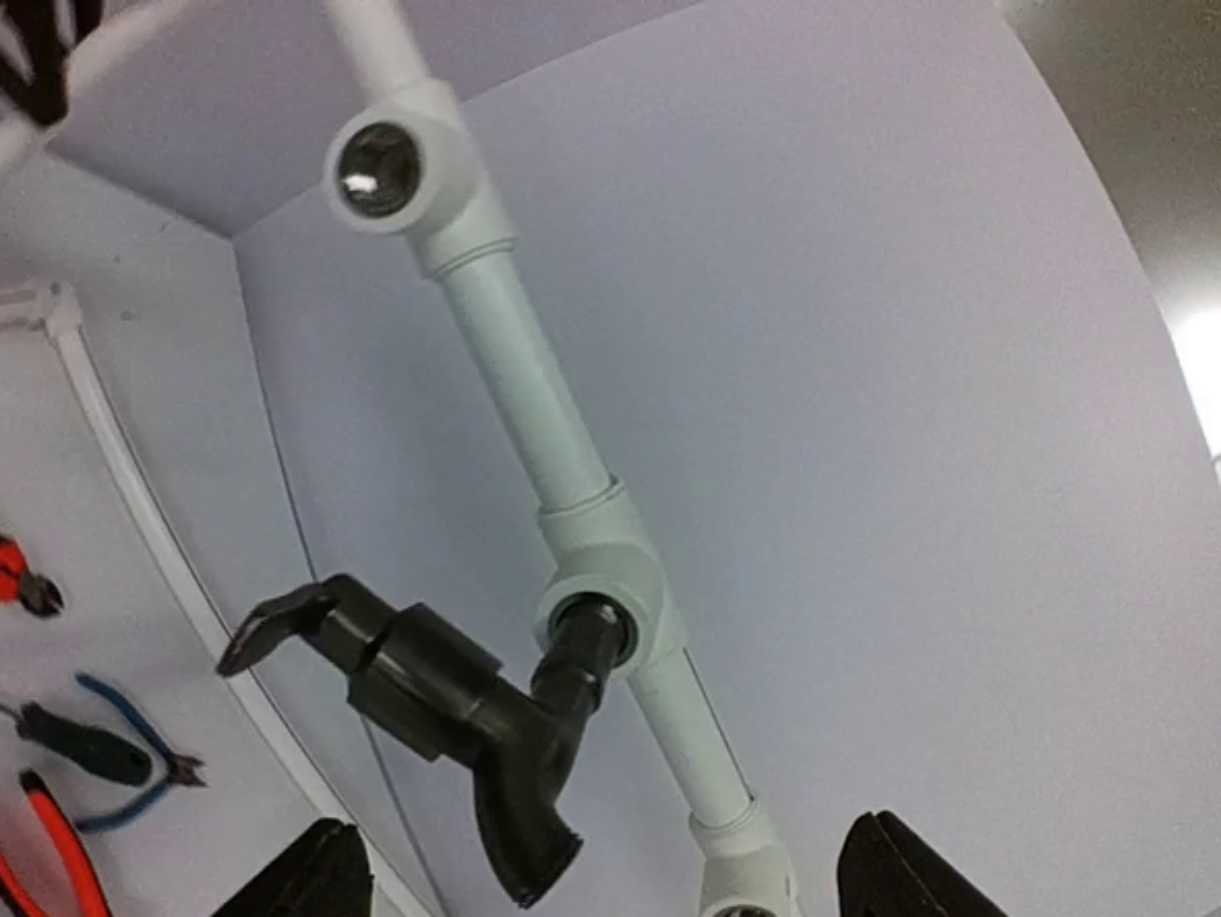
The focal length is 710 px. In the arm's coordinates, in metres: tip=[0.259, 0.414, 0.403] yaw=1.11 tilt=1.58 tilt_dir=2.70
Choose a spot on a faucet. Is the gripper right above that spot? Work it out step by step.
Faucet: pixel (425, 682)
Going straight down, the gripper lands: left of the image
Offset right in the image ≈ -0.007 m, after correcting for the viewing angle (in raw pixels, the point is right of the landing spot)
Offset up in the image ≈ 0.055 m
Image right, in the arm's axes = (cos(yaw), sin(yaw)) = (cos(1.11), sin(1.11)) = (0.445, 0.896)
Image up, in the arm's axes = (-sin(yaw), cos(yaw)) = (-0.896, 0.445)
Move = offset right × image right + offset up × image up = -0.007 × (0.445, 0.896) + 0.055 × (-0.896, 0.445) = (-0.052, 0.018) m
Goal = tip + move = (0.259, 0.414) + (-0.052, 0.018) = (0.207, 0.432) m
Length of the move = √((-0.052)² + 0.018²) = 0.055 m
Lined up (within 0.02 m)? 0.055 ≥ 0.02, so no
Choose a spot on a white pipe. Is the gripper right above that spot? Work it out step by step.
White pipe: pixel (83, 71)
Going straight down, the gripper lands: left of the image
Offset right in the image ≈ -0.243 m, after correcting for the viewing angle (in raw pixels, the point is right of the landing spot)
Offset up in the image ≈ 0.195 m
Image right, in the arm's axes = (cos(yaw), sin(yaw)) = (cos(1.11), sin(1.11)) = (0.445, 0.896)
Image up, in the arm's axes = (-sin(yaw), cos(yaw)) = (-0.896, 0.445)
Move = offset right × image right + offset up × image up = -0.243 × (0.445, 0.896) + 0.195 × (-0.896, 0.445) = (-0.283, -0.131) m
Goal = tip + move = (0.259, 0.414) + (-0.283, -0.131) = (-0.024, 0.283) m
Length of the move = √((-0.283)² + (-0.131)²) = 0.312 m
Lined up (within 0.02 m)? 0.312 ≥ 0.02, so no
